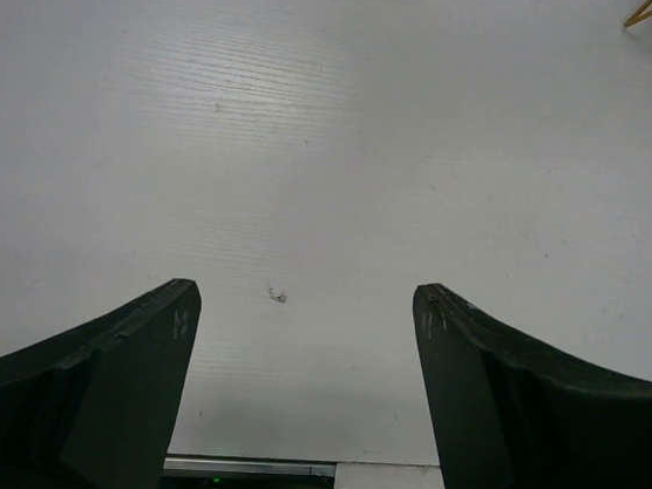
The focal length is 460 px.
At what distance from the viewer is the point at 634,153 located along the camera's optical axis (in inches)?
15.83

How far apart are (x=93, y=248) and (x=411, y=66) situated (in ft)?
0.98

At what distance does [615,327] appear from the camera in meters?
0.41

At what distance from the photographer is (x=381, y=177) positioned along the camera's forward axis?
38.1 centimetres

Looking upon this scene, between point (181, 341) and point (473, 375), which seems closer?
point (473, 375)

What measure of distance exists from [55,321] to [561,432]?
391 mm

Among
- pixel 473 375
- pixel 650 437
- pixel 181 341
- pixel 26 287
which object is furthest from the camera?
pixel 26 287

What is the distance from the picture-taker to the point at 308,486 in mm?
396

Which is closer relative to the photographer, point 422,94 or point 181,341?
point 181,341

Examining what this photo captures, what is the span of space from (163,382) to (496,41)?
1.267 ft

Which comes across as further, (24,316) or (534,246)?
(534,246)

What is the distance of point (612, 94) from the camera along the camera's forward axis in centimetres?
39.7

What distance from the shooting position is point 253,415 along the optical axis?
382 millimetres

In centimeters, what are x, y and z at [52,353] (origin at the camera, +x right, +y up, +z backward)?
(-5.0, -2.0, -8.2)

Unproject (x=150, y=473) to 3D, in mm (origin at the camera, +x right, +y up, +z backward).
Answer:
(-42, -55, -109)

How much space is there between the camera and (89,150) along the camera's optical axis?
35.7cm

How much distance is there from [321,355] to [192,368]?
0.11 m

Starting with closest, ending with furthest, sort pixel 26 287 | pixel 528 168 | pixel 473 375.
pixel 473 375 < pixel 26 287 < pixel 528 168

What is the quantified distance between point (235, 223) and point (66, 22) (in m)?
0.20

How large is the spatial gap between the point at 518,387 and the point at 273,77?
1.117ft

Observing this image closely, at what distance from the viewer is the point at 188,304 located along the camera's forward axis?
0.448 ft

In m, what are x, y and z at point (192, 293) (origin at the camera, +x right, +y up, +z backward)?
(-0.042, -0.015, -0.144)

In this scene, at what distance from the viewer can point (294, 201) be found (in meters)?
0.38
